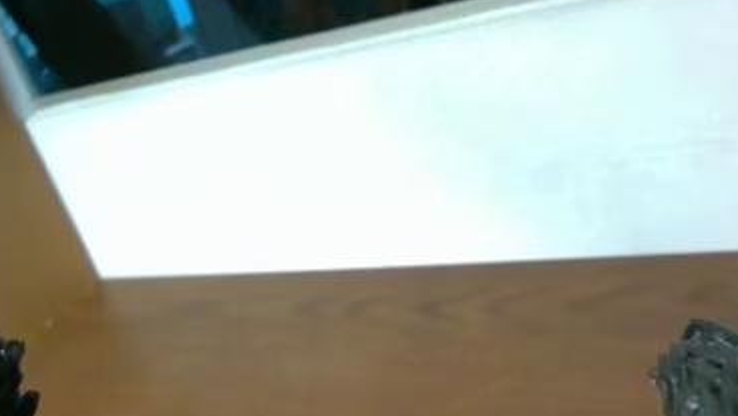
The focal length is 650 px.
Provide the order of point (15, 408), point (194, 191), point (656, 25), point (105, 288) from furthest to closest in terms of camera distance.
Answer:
point (105, 288)
point (194, 191)
point (656, 25)
point (15, 408)

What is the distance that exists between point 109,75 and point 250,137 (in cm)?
34.2

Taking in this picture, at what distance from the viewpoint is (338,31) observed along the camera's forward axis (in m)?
0.913

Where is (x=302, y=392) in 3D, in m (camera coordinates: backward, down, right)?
(-0.841, 0.230, -0.085)

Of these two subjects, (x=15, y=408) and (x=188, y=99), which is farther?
(x=188, y=99)

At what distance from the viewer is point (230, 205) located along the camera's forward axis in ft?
3.591

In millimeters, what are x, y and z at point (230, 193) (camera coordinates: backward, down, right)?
(-1082, -25, -233)

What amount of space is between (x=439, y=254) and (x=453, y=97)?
25.1 centimetres

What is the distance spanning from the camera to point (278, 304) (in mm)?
1030

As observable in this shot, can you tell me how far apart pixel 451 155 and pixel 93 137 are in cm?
65.7

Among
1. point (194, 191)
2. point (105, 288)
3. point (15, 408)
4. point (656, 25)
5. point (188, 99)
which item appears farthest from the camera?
point (105, 288)

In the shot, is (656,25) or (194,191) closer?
(656,25)

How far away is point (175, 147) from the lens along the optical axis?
1.079m

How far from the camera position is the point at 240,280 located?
113.2 centimetres

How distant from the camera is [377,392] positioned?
0.805 m

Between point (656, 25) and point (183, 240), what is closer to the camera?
point (656, 25)

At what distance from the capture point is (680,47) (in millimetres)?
746

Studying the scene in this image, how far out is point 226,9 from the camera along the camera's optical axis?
0.990m

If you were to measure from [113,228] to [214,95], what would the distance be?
40.7 cm

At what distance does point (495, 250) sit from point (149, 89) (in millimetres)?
607

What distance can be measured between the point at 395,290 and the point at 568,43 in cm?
42.1

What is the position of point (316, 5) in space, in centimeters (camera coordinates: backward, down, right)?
(-93.1, -29.8, -7.7)

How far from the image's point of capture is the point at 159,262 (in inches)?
48.57
